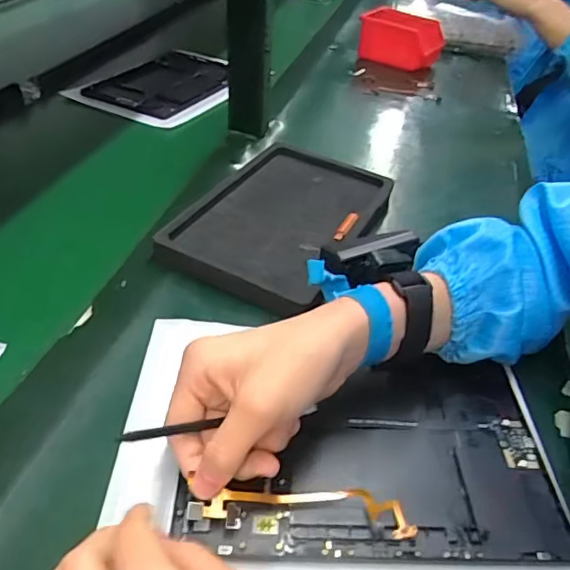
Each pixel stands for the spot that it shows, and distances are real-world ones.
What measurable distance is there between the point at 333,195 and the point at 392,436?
295mm

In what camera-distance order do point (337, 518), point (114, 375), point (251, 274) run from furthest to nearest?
point (251, 274) > point (114, 375) > point (337, 518)

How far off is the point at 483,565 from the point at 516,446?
8.9 centimetres

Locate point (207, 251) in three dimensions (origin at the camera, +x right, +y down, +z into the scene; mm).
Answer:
(-68, -29, 455)

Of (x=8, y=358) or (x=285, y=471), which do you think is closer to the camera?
(x=285, y=471)

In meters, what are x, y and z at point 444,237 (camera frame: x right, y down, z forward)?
(0.118, -0.035, 0.380)

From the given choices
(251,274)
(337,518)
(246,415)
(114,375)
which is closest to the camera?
(246,415)

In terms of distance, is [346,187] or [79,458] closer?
[79,458]

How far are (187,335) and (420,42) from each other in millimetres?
731

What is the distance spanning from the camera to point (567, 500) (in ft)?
1.07

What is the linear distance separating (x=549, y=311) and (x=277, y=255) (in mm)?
227

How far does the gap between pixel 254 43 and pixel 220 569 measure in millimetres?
768

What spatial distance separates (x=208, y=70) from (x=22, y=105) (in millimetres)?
297

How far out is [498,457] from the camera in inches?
13.60

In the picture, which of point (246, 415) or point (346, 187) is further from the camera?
point (346, 187)

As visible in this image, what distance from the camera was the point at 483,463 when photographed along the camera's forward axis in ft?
1.12

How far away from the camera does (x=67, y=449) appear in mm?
321

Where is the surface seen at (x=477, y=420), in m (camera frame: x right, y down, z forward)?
(0.136, 0.096, 0.365)

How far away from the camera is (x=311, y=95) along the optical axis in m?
0.80

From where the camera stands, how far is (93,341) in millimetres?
386

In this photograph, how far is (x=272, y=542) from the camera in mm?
292

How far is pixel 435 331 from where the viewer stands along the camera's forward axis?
1.186 ft

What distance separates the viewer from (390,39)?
2.908ft
